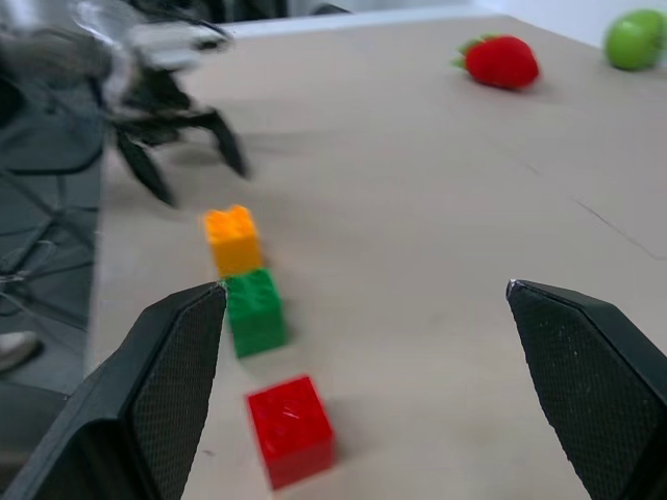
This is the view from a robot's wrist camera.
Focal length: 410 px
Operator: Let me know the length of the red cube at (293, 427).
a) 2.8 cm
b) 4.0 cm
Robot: b
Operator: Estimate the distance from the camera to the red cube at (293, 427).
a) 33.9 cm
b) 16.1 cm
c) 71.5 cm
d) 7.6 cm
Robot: b
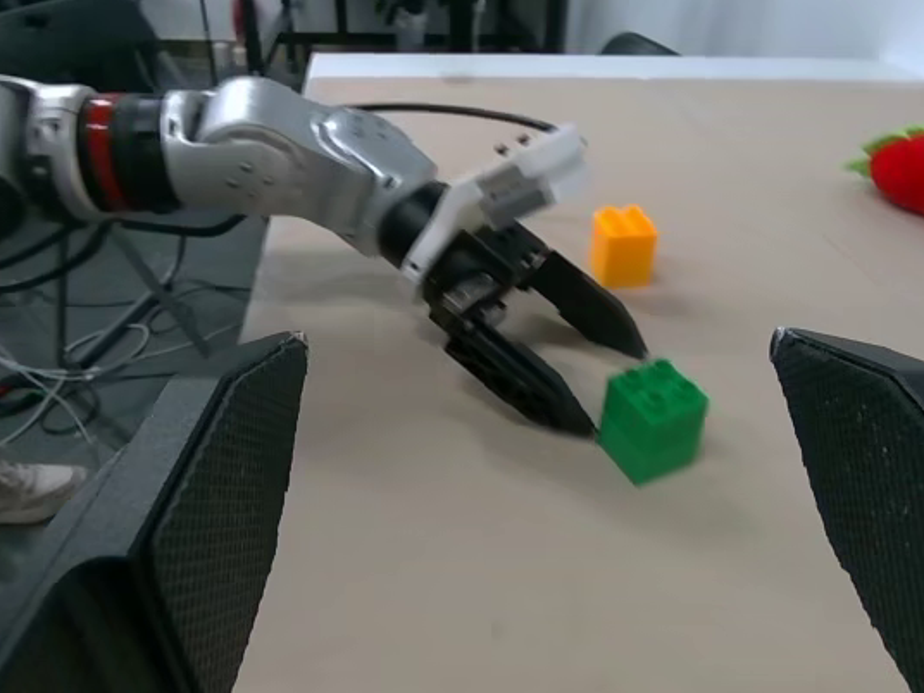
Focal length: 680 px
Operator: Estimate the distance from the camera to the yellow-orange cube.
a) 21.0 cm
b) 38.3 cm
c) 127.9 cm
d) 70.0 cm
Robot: b
